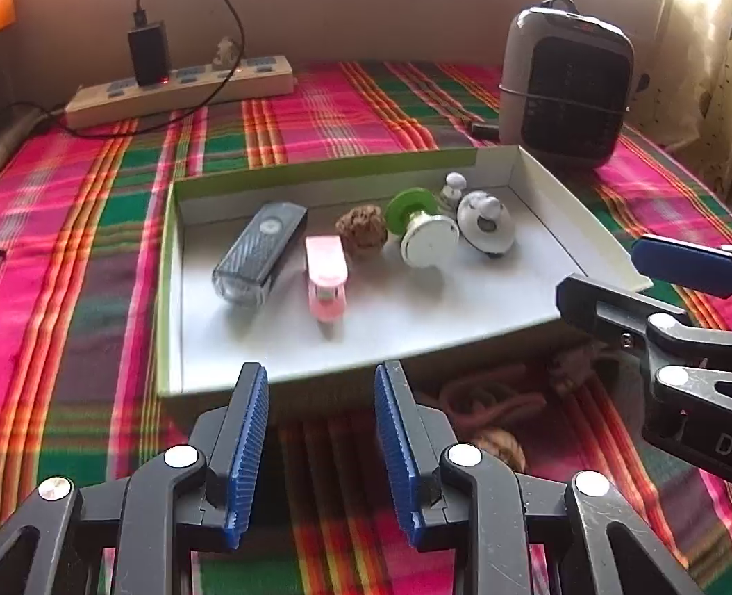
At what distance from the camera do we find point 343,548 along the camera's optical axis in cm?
13.7

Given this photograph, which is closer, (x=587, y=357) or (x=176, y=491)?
(x=176, y=491)

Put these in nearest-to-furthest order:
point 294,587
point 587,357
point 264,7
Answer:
1. point 294,587
2. point 587,357
3. point 264,7

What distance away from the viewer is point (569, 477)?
159mm

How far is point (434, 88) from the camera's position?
451mm

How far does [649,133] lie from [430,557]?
842 mm

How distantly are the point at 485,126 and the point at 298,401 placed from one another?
1.041ft

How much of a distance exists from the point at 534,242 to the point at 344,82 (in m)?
0.312

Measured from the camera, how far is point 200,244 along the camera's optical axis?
23.5 cm

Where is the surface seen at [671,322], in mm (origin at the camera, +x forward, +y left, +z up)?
(98, -86, -9)

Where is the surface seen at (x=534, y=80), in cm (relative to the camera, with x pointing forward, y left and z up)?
(28.3, -13.5, 16.3)

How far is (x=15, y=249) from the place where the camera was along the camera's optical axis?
221 mm

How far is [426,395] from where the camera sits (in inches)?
6.51

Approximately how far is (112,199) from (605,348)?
33.1 centimetres

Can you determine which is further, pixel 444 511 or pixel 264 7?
pixel 264 7

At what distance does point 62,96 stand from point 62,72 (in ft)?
0.111

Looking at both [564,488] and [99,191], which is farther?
[99,191]

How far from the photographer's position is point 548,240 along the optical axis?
26.3cm

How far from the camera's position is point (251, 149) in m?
0.316

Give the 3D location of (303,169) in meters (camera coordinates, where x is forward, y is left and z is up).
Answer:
(0.245, 0.036, 0.076)

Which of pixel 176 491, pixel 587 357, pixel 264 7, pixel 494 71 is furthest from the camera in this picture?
pixel 494 71

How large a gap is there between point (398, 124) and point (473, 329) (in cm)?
23.1

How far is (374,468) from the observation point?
0.160 meters
